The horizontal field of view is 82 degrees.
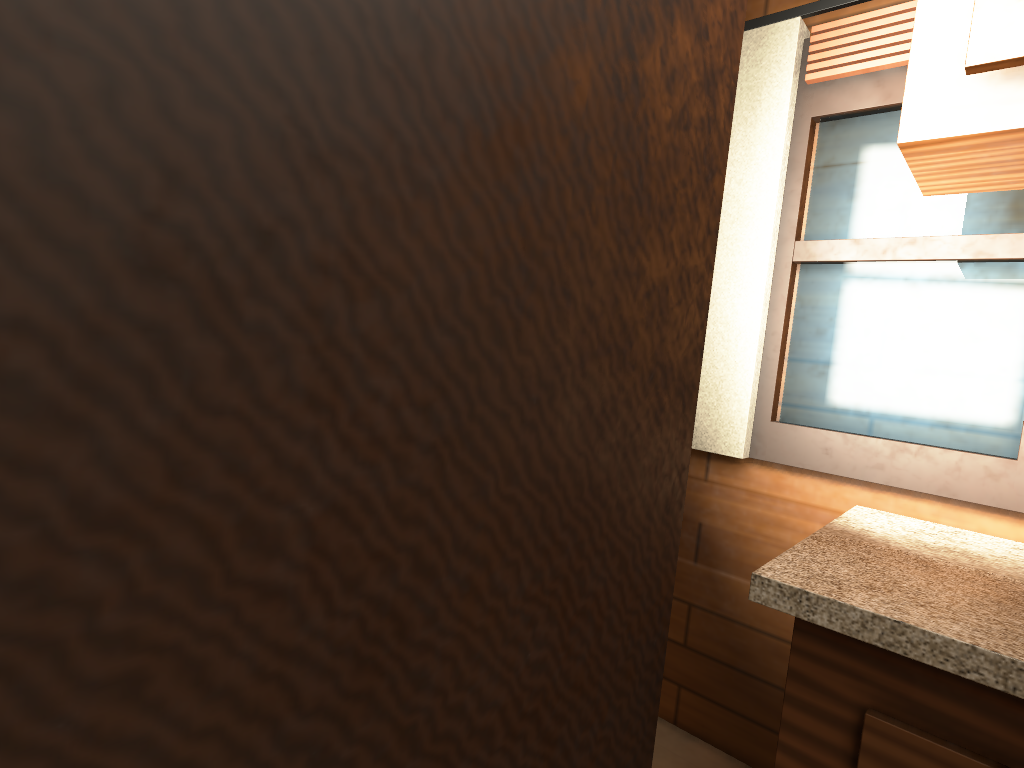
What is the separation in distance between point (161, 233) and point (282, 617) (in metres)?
0.29

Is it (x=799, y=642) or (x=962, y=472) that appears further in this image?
(x=962, y=472)

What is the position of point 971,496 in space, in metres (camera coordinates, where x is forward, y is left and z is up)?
(1.427, -1.118, -0.274)

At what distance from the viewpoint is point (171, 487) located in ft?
1.24

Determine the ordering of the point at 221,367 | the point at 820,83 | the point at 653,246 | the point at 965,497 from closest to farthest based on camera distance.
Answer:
the point at 221,367 → the point at 653,246 → the point at 965,497 → the point at 820,83

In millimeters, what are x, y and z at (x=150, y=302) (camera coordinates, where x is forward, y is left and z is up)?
(356, 220, 49)

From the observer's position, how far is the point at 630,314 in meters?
0.78

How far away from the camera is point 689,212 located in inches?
34.12

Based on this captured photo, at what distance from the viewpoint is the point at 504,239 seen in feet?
1.90

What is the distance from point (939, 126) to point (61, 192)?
1112mm

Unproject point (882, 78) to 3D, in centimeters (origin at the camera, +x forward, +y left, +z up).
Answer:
(156.4, -98.7, 81.4)

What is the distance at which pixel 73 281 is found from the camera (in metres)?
0.33

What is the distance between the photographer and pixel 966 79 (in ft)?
2.89

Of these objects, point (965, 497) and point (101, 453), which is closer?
point (101, 453)

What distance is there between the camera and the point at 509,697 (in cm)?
68.0

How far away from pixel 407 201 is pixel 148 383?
0.24 metres

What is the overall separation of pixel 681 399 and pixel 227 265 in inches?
27.99

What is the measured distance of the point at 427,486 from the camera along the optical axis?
54.4 cm

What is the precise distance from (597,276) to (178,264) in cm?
46.7

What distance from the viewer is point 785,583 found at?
784 millimetres

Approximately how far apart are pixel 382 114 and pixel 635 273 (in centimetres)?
41.5

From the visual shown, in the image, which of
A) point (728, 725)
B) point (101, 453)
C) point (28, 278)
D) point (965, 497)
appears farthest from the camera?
point (728, 725)

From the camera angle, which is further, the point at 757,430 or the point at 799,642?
the point at 757,430
